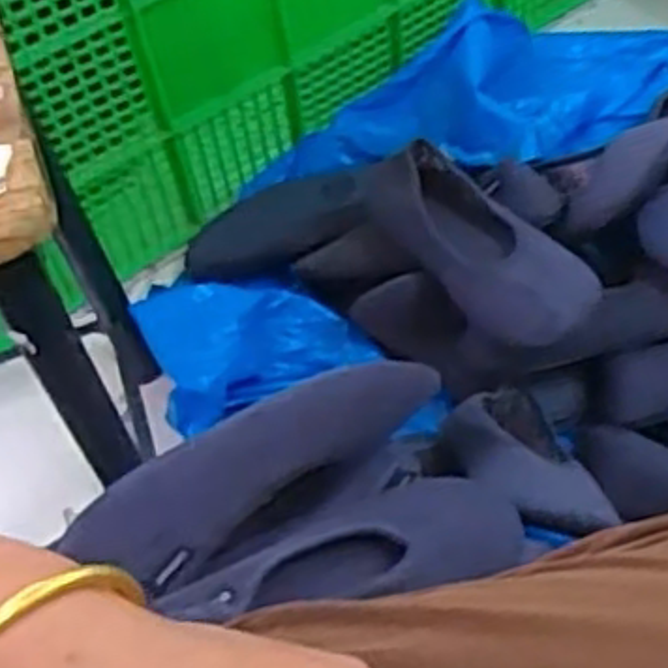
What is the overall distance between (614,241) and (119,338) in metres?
0.494

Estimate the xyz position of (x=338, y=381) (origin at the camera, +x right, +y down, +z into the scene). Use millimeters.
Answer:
(5, 29, 700)

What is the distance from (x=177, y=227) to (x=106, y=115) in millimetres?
195

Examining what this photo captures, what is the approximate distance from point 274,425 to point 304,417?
0.062ft

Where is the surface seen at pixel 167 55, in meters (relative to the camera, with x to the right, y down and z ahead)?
(-0.153, -0.261, 1.025)

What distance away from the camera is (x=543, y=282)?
0.893 m

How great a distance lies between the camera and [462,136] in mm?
1111

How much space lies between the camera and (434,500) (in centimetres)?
71.6

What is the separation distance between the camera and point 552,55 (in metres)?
1.292

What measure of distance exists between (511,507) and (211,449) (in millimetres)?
202

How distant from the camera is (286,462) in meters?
0.694

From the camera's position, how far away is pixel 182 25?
1.015 meters

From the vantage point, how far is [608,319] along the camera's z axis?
3.173 ft

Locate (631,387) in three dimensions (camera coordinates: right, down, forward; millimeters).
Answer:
(268, 48, 959)

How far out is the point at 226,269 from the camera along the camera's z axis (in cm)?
112.2

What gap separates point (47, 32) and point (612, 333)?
0.556 meters

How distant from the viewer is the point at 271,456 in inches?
27.20
